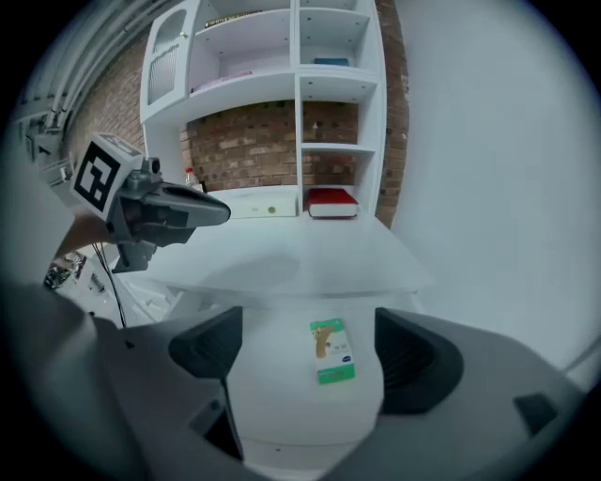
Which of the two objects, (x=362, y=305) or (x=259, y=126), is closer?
(x=362, y=305)

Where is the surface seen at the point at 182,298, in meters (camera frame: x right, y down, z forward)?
(-0.293, 0.144, 0.268)

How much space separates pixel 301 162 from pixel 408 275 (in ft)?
1.50

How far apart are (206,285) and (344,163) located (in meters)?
0.81

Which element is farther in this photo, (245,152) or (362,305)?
(245,152)

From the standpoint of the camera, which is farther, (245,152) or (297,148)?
(245,152)

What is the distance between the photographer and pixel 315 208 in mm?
475

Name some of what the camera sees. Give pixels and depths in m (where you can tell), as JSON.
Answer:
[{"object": "open drawer", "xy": [281, 403]}, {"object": "small green-and-white packet", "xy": [331, 349], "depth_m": 0.231}]

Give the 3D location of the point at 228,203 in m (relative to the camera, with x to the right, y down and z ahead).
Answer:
(-0.297, -0.141, 0.517)

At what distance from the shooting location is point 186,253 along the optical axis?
0.34 metres

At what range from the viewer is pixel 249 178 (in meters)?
0.77

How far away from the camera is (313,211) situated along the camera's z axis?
483mm

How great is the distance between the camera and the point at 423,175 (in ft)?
1.76

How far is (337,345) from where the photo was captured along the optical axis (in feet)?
0.78

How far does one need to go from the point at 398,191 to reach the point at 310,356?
3.101 ft

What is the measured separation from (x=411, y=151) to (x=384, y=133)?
38.9cm

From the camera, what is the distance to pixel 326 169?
73.3cm

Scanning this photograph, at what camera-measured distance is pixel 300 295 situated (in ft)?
0.78
